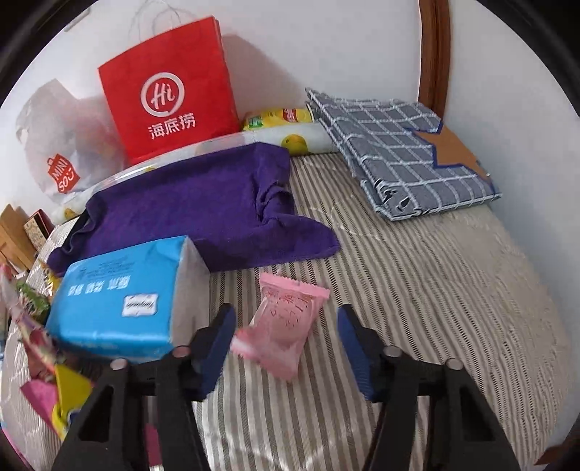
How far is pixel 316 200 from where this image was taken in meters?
0.26

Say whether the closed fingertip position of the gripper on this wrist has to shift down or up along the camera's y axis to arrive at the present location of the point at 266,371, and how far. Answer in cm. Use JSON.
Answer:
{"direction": "down", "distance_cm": 4.5}

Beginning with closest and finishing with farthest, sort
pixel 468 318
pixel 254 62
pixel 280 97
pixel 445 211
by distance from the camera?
pixel 468 318, pixel 445 211, pixel 254 62, pixel 280 97

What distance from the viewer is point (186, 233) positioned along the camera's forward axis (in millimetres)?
230

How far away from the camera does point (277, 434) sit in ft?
0.34

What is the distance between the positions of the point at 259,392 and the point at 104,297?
0.12 metres

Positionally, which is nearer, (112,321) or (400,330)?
(112,321)

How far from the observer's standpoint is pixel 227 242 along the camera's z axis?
0.579ft

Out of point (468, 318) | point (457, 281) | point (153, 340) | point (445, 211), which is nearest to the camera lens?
point (153, 340)

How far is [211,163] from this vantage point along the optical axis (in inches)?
12.35

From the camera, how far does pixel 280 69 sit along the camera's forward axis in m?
0.34

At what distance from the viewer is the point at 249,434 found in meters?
0.10

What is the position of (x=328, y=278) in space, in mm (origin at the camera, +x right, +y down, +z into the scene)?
(36, 23, 186)

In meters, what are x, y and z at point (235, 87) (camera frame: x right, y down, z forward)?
(-0.106, -0.342, 0.363)

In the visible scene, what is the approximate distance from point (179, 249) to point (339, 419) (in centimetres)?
15.7

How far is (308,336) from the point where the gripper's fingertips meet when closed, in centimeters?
3.7

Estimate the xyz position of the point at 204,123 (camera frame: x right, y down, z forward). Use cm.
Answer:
(-14.0, -22.0, 31.9)

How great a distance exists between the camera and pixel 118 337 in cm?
9.9

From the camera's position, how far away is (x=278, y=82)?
1.212 feet

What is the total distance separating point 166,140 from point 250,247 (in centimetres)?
31.2

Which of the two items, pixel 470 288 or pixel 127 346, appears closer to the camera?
pixel 127 346

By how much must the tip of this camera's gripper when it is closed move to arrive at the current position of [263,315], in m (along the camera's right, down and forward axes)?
(-0.017, 0.007, 0.020)

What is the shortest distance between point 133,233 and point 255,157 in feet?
0.66

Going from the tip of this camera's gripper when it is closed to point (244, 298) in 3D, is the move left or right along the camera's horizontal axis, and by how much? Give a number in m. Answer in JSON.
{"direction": "left", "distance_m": 0.036}

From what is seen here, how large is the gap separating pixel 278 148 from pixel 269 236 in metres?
0.19

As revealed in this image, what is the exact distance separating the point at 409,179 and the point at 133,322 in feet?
0.98
